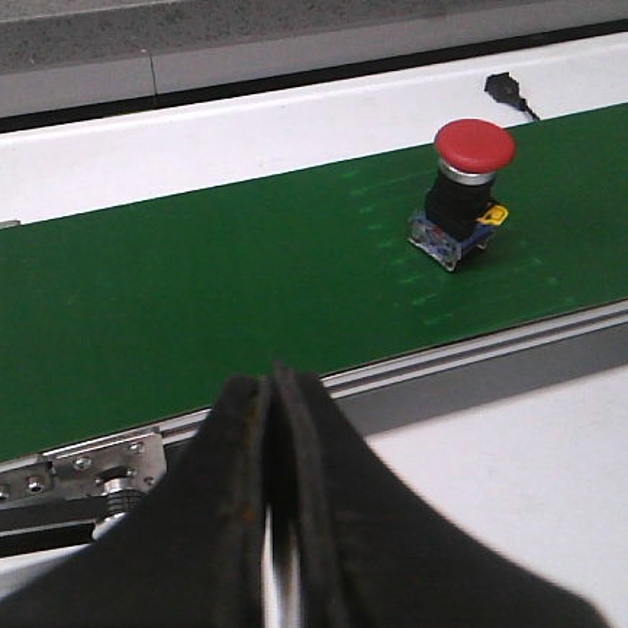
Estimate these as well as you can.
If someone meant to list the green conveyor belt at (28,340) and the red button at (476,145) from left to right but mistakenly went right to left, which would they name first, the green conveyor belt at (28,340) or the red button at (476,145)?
the red button
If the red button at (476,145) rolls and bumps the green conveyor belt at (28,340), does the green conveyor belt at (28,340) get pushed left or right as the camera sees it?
left
